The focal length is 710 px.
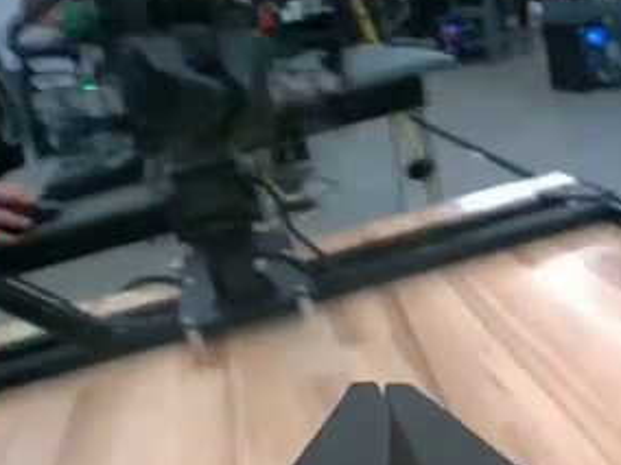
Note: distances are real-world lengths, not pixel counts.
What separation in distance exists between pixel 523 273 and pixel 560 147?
3510mm

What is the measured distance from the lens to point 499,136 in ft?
14.399

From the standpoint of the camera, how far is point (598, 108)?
444.8 cm

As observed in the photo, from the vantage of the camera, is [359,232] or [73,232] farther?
[73,232]

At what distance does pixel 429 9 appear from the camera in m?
5.821

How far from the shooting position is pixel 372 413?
9.1 centimetres

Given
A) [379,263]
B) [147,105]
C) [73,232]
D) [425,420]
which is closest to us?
[425,420]

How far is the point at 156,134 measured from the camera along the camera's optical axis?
0.382 metres

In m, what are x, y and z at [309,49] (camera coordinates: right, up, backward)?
(0.000, 0.109, -0.437)

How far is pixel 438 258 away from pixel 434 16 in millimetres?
5495

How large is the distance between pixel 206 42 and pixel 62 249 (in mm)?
627

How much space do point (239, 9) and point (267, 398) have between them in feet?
0.908

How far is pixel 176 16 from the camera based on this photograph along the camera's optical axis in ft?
1.350

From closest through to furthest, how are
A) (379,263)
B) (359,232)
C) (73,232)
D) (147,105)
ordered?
(147,105)
(379,263)
(359,232)
(73,232)

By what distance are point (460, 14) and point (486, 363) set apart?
223.66 inches

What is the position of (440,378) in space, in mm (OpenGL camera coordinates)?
(94, -106, -502)

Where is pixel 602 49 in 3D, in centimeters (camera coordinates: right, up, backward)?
(197.5, 123.1, -488.2)

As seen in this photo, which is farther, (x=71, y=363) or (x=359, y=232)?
(x=359, y=232)

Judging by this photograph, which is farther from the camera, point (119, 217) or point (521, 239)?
point (119, 217)

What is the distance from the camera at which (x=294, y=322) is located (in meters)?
0.648

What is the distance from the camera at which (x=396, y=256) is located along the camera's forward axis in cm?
69.9

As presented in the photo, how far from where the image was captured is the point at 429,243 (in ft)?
2.335

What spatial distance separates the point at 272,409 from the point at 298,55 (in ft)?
0.819
